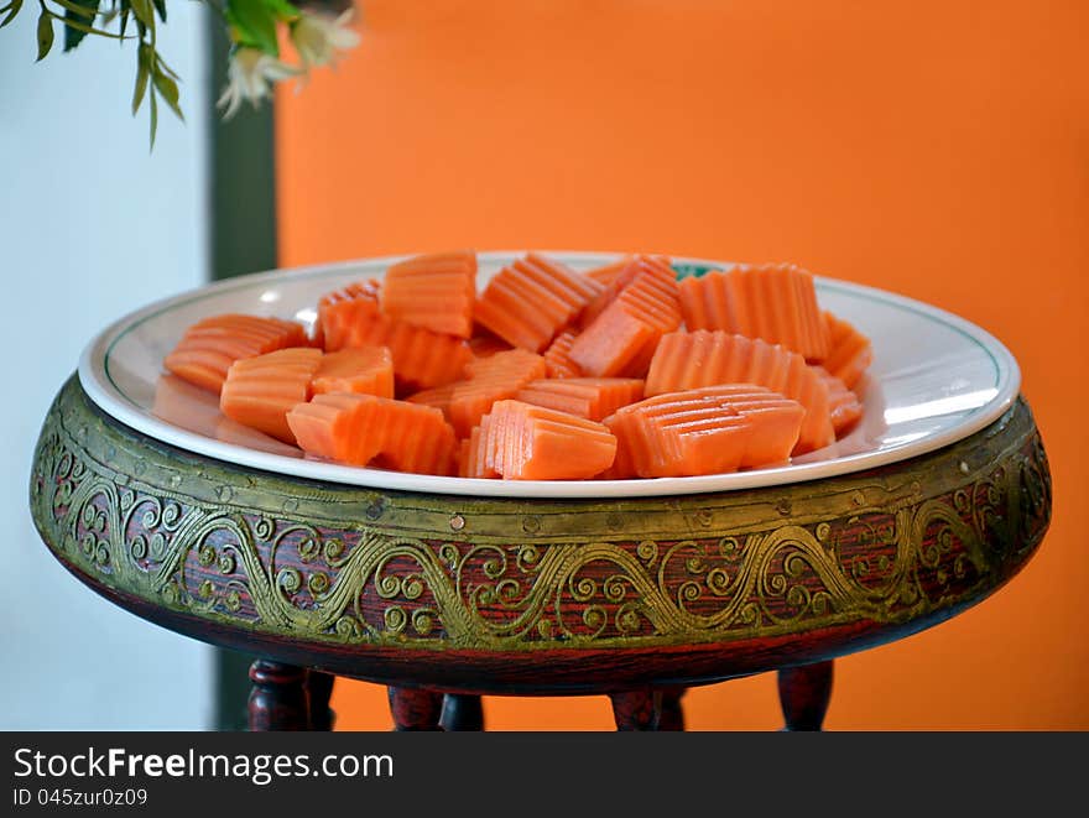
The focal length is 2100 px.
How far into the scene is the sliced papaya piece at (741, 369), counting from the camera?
roughly 60.6 cm
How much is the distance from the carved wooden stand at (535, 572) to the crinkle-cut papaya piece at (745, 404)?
roughly 9.2 cm
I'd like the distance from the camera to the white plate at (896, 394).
roughly 63.1 cm
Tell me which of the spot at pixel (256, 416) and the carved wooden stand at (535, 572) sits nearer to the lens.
the carved wooden stand at (535, 572)
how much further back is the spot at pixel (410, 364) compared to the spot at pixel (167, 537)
roughly 11.0 cm
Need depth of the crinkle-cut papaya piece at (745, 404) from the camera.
roughly 56.0 cm
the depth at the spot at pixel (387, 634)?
roughly 50.2 cm
